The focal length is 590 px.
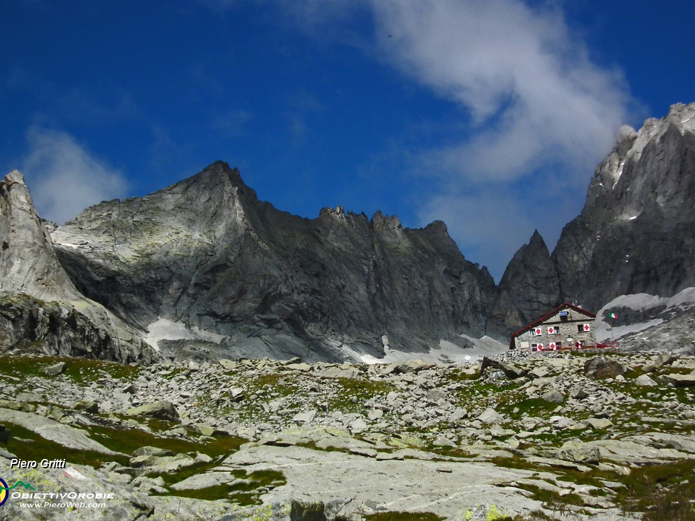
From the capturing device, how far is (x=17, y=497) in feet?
56.0

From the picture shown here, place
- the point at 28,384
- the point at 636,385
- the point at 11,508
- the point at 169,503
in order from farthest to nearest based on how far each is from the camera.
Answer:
the point at 28,384 → the point at 636,385 → the point at 169,503 → the point at 11,508

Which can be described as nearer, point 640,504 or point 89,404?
point 640,504

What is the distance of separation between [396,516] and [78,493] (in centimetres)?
1029

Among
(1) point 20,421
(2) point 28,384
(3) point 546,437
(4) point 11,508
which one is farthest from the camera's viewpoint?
(2) point 28,384

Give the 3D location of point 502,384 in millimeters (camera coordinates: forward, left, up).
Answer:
(57028, -15111, -12102)

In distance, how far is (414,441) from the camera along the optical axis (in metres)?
38.7

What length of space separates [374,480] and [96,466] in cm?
1214

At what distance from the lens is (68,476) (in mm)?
18599

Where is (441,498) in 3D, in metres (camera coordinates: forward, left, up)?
(23.07, -3.69, -9.34)

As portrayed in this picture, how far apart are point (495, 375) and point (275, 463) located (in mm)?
35842

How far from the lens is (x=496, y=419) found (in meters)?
46.5

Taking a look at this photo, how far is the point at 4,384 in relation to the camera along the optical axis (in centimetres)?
5948

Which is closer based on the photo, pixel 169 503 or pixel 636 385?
pixel 169 503

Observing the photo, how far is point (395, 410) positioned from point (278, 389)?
522 inches

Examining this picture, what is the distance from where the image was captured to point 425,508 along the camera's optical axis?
2179cm

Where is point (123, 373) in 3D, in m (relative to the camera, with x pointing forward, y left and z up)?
(70.89, 26.60, -13.55)

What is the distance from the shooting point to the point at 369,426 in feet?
152

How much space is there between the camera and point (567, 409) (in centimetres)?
4622

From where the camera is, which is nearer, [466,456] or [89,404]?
[466,456]

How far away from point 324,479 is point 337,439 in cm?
915

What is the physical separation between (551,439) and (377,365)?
3779 cm

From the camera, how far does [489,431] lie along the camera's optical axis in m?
42.6
